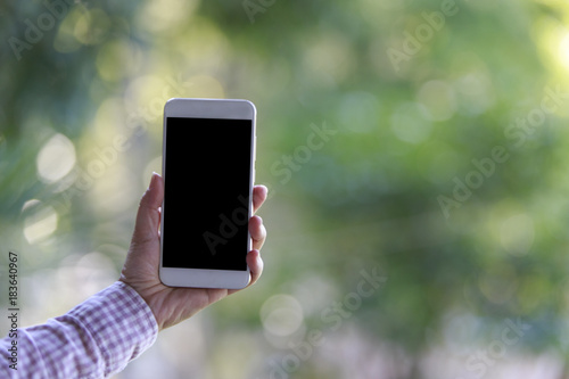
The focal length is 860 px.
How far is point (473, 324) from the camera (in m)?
0.989
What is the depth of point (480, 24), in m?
0.979
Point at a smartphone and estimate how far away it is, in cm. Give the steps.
Pixel: (207, 191)
Edge pixels: (203, 287), (209, 100)
Apparent size = √((209 − 203)² + (287 − 100)²) = 187 px
Real size ≈ 15.1 cm
Depth = focal length × real size / apparent size = 860 × 15.1 / 187 = 69.4 cm
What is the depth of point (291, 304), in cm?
102.1
